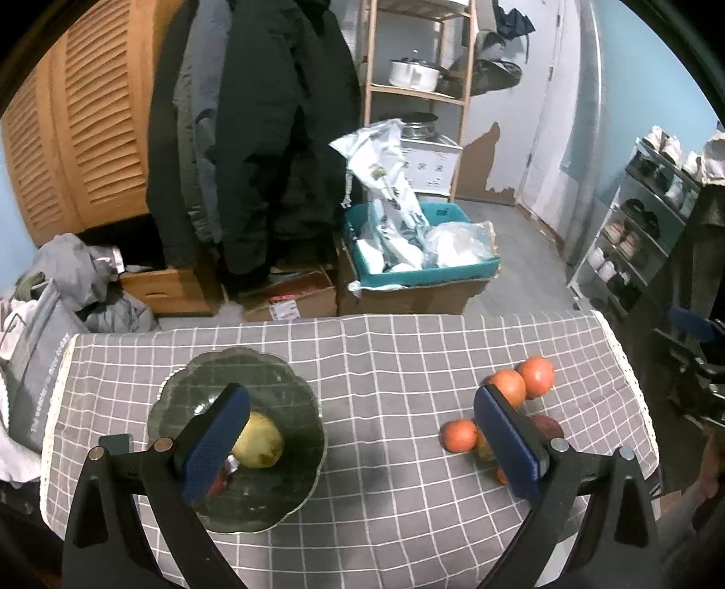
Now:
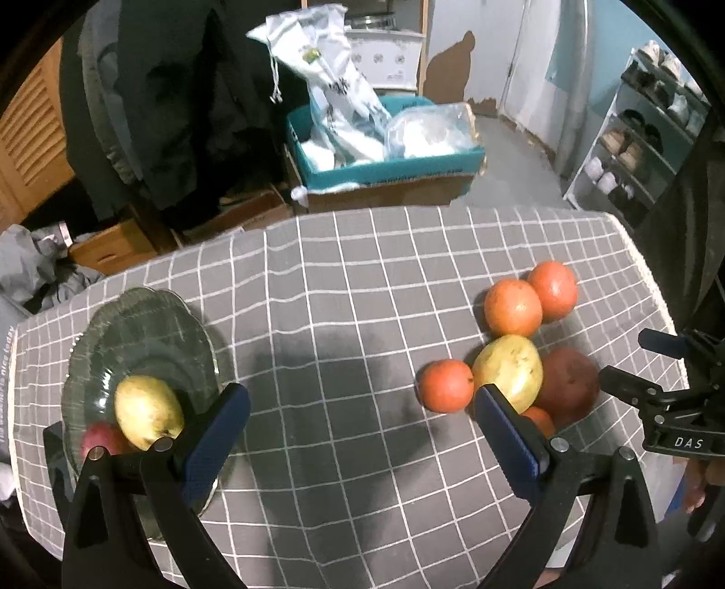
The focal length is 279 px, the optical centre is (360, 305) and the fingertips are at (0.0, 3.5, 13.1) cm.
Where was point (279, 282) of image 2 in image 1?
[354, 361]
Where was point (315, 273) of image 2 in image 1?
[379, 358]
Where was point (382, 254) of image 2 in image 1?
[422, 348]
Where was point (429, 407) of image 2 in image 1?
[448, 449]
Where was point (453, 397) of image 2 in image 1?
[463, 442]
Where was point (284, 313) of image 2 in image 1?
[358, 382]
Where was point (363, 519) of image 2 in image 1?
[404, 517]
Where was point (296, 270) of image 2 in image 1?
[366, 354]
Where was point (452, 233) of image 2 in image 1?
[470, 334]
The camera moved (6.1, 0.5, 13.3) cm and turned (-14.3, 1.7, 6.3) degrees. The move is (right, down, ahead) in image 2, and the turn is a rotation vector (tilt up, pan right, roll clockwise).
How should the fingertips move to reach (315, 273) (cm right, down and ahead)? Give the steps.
Same point in image 1: (379, 358)
Lens distortion: small
With the camera's turn undone = (379, 358) rotated by (14.3, -1.7, -6.3) degrees = (372, 286)
Parallax in x = 372 - 315 = 57 px
Pixels from centre = 372 - 360 = 12 px
Depth = (focal length * move right - pixels from centre * move ahead) / parallax = (279 * 6.1 - 12 * 13.3) / 57 = (1701.9 - 159.6) / 57 = 1542.3 / 57 = 27.1 cm
Right of the camera = (x - centre x) * depth / focal length = (315 - 360) * 27.1 / 279 = -4.4 cm
Down from the camera = (y - centre y) * depth / focal length = (273 - 305) * 27.1 / 279 = -3.1 cm
Offset = (right, down, depth) - fingertips = (-4.4, -3.1, 27.1) - (0.0, 3.5, 13.1) = (-4.4, -6.6, 14.0) cm
Between the fingers? no
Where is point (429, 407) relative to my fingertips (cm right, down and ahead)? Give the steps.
Same point in image 1: (448, 449)
Lens distortion: too large to triangulate
Depth: about 20.3 cm
Right of the camera: about 5.4 cm
Down from the camera: about 8.0 cm
Offset = (right, down, depth) - fingertips = (5.4, 8.0, 20.3) - (0.0, 3.5, 13.1) = (5.4, 4.5, 7.2) cm
Between the fingers? no
